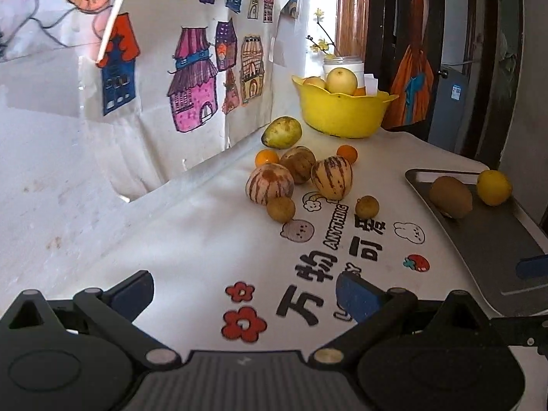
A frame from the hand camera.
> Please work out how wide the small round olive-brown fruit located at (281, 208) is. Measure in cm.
2.8 cm
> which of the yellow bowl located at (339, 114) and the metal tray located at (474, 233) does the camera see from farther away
the yellow bowl
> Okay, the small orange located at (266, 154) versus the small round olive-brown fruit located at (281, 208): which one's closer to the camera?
the small round olive-brown fruit
